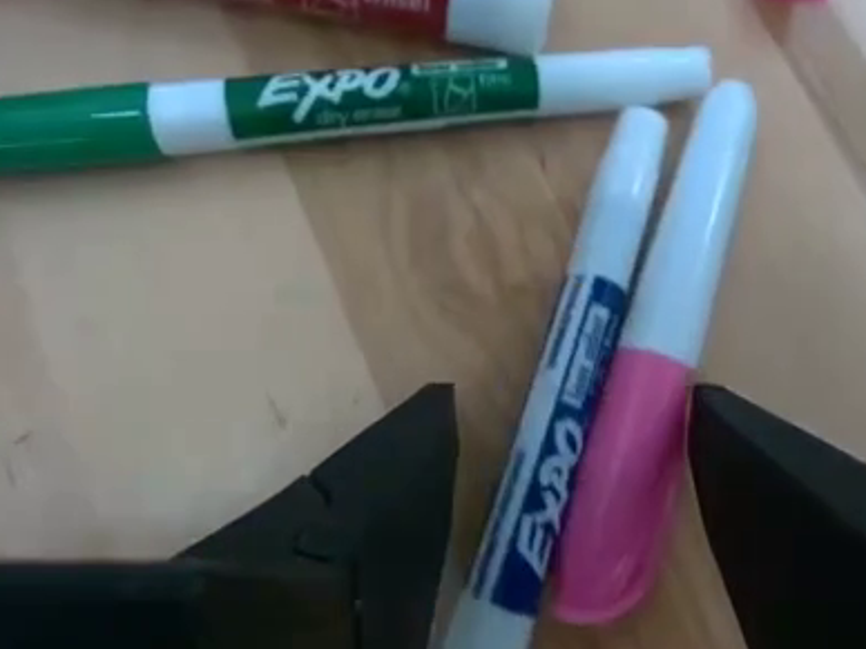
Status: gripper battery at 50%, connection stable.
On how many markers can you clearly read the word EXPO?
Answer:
Two
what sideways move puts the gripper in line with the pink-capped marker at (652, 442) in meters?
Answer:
0.010 right
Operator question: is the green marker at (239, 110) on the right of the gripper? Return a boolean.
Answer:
false
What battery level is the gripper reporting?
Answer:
The gripper battery is at 50%.
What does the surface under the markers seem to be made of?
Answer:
Wood
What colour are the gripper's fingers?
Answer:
Black
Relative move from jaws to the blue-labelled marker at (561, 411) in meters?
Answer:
0.003 left, 0.005 up, 0.006 back
